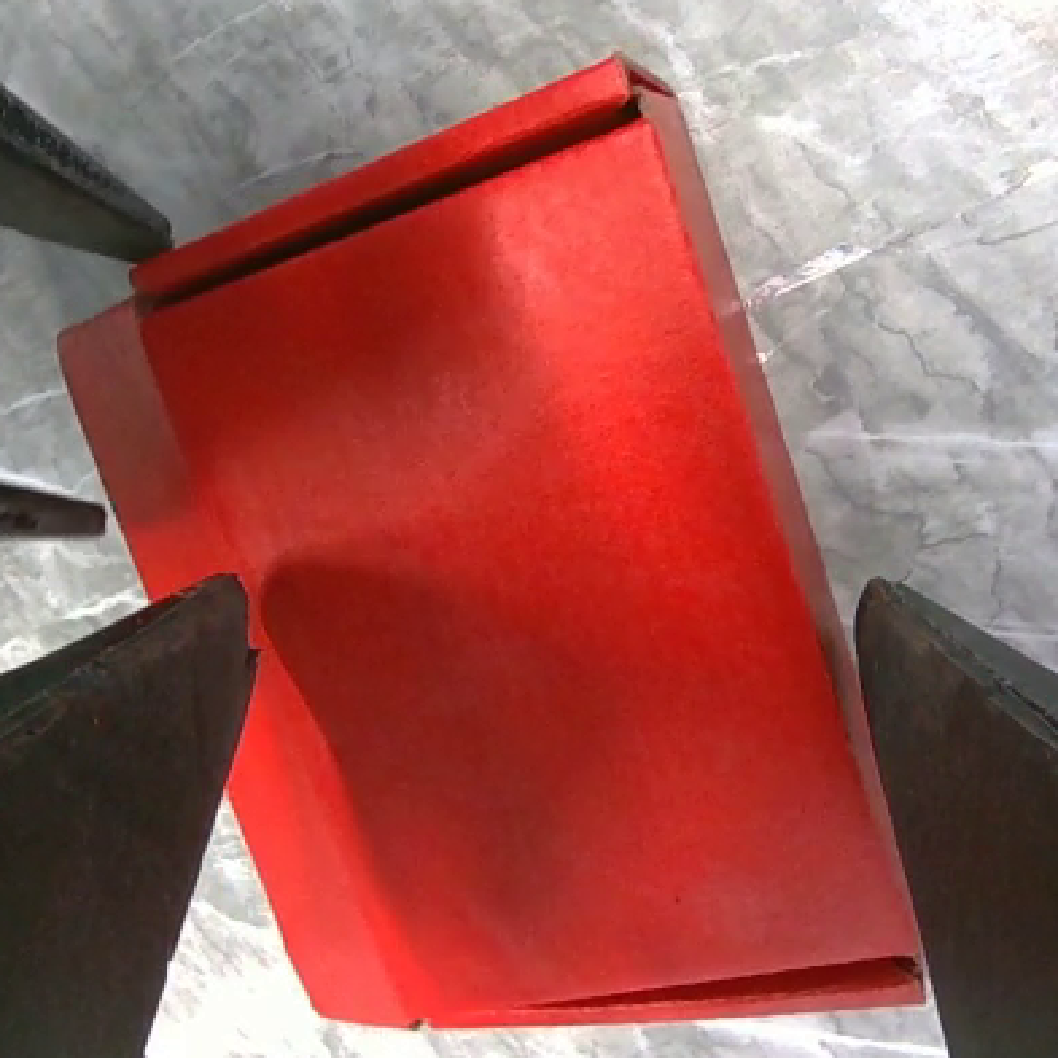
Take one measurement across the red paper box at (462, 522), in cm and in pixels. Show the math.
Physical size ≈ 12.9 cm
Edges: (351, 176), (622, 1019)
Size in pixels = √((622 - 351)² + (1019 - 176)²) = 885 px
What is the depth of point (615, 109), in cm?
12.7
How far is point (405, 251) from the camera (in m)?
0.136
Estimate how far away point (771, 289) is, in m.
0.152
